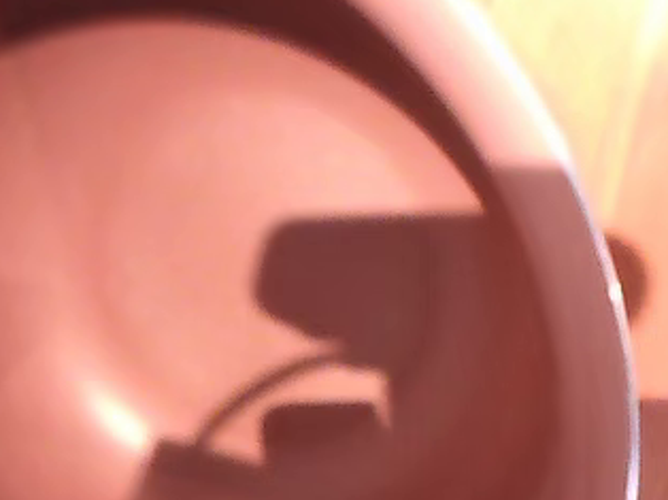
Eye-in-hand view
**Question:** Give the depth of the point at column 115, row 477 relative to the camera.
**Answer:** About 10.7 inches

**Question:** Give the depth of the point at column 11, row 188 relative to the camera.
**Answer:** About 10.0 inches

**Question:** Give the depth of the point at column 660, row 345 relative to the camera.
**Answer:** About 9.2 inches

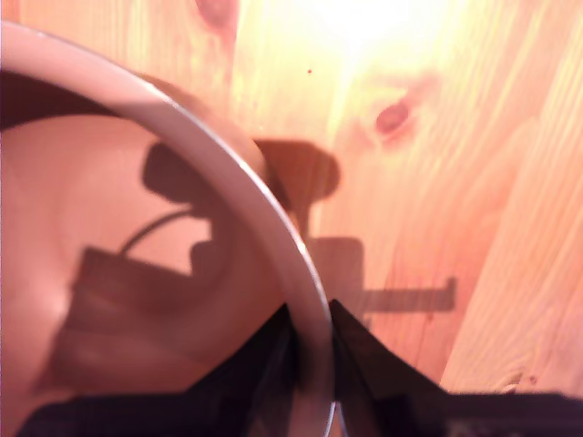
**Question:** Give the depth of the point at column 496, row 99 relative to the camera.
**Answer:** About 7.5 inches

**Question:** Give the depth of the point at column 221, row 32 relative to the camera.
**Answer:** About 7.2 inches

**Question:** Give the depth of the point at column 363, row 192 relative to the camera.
**Answer:** About 8.1 inches

